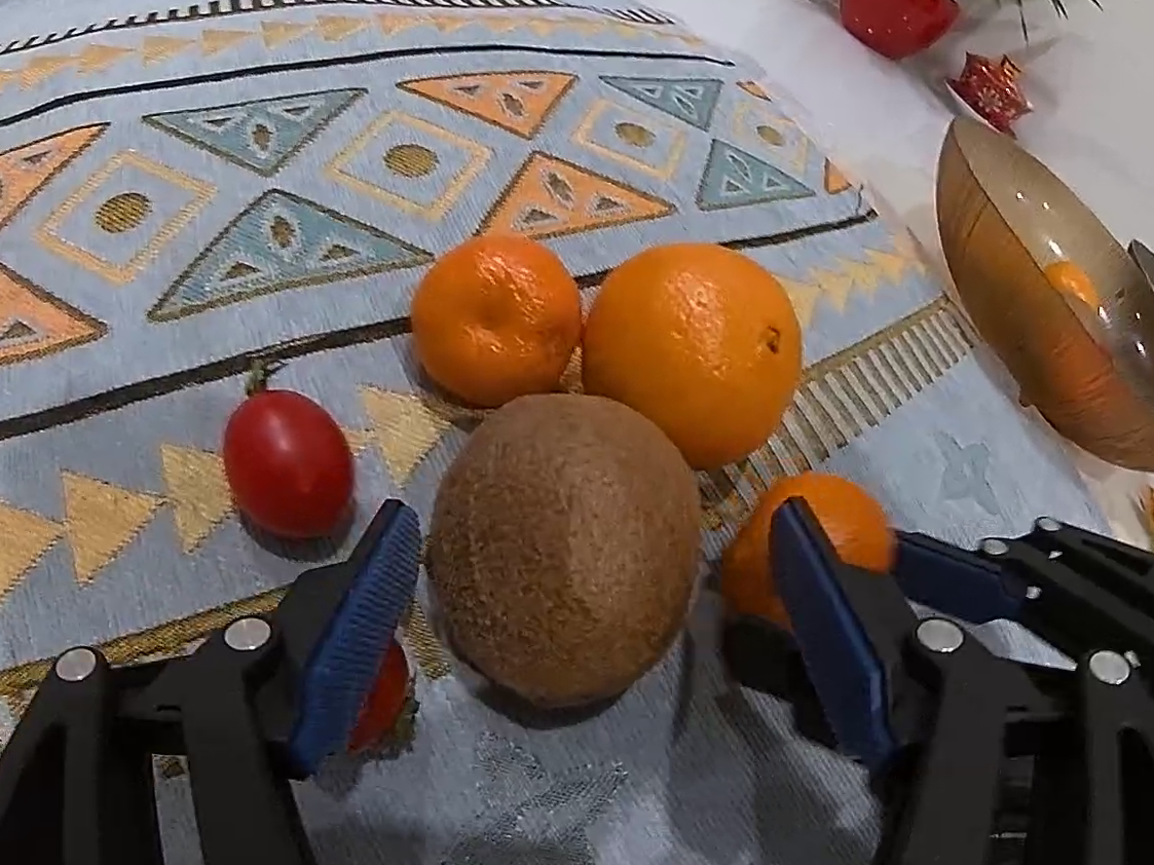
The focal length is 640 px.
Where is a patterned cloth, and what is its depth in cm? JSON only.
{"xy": [78, 237], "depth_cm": 13.9}
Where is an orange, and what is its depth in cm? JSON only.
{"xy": [690, 330], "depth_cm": 13.7}
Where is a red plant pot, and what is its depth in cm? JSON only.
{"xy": [889, 10], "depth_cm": 59.6}
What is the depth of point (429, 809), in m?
0.10
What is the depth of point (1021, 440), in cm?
24.2
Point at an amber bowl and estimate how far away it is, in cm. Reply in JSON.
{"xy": [1089, 344], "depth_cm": 21.2}
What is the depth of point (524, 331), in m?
0.14
